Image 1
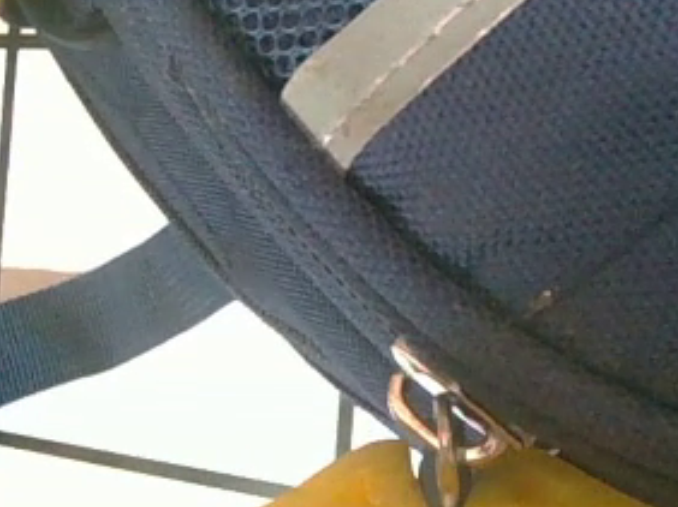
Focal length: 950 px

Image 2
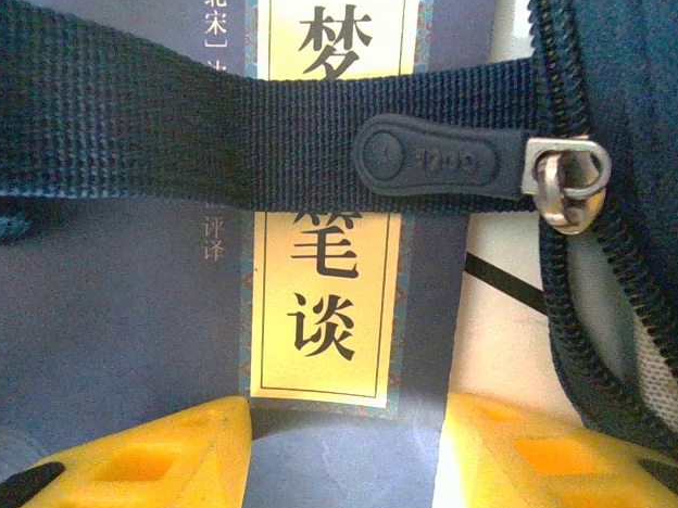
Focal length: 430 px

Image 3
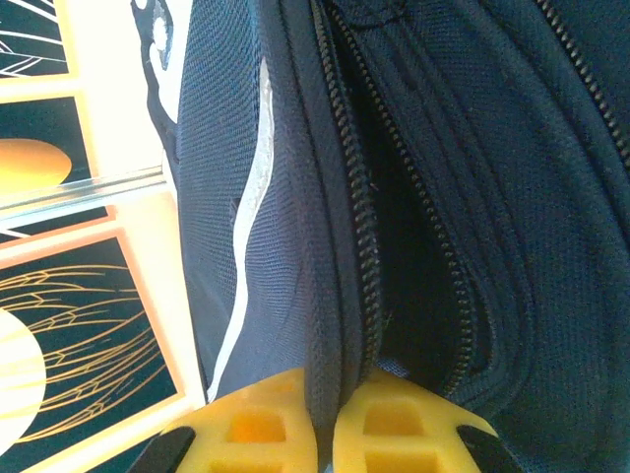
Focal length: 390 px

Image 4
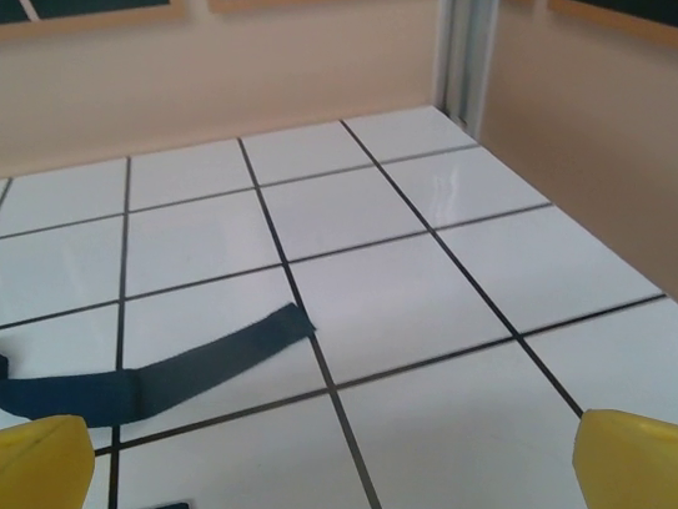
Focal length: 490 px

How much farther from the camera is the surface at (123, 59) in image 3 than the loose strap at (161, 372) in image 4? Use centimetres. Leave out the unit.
26.3
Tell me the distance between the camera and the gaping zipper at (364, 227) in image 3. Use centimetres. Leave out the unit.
6.5
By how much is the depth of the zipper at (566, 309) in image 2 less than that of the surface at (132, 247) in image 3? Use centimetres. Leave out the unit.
64.9
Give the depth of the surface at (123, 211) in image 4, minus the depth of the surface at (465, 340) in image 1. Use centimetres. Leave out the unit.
27.7
